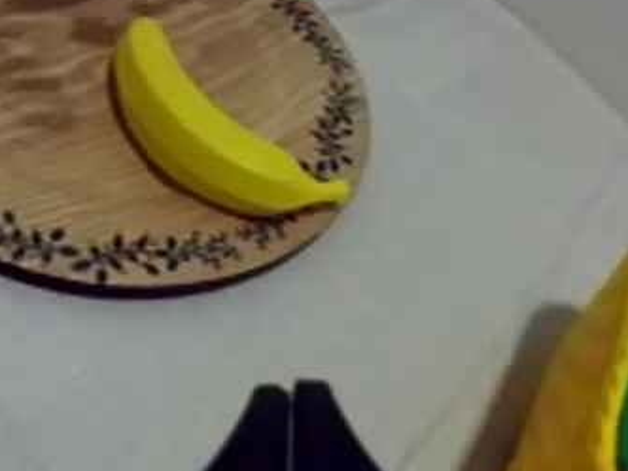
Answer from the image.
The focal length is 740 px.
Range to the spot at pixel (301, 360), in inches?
12.8 in

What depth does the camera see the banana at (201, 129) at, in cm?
32.1 cm

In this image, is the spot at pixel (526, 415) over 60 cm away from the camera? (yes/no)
no

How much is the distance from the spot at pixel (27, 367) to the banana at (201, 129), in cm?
12.8 cm

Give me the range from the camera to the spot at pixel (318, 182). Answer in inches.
13.7 in

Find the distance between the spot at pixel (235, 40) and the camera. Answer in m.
0.423 m

